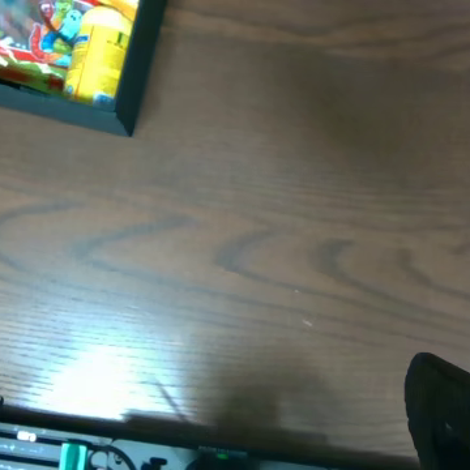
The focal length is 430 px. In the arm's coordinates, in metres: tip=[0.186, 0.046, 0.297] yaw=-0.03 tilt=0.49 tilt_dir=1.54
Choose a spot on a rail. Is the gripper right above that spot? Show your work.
Rail: pixel (41, 438)
Where the gripper would land: (194, 289)
Offset right in the picture ≈ -0.140 m
Offset up in the picture ≈ -0.137 m
Picture right, in the arm's axes = (cos(yaw), sin(yaw)) = (cos(-0.03), sin(-0.03)) = (1.000, -0.030)
Picture up, in the arm's axes = (-sin(yaw), cos(yaw)) = (0.030, 1.000)
Move = offset right × picture right + offset up × picture up = -0.140 × (1.000, -0.030) + (-0.137) × (0.030, 1.000) = (-0.144, -0.133) m
Target = tip + move = (0.186, 0.046) + (-0.144, -0.133) = (0.042, -0.087) m
Length of the move = √((-0.144)² + (-0.133)²) = 0.196 m
Lined up (within 0.02 m)? 0.196 ≥ 0.02, so no
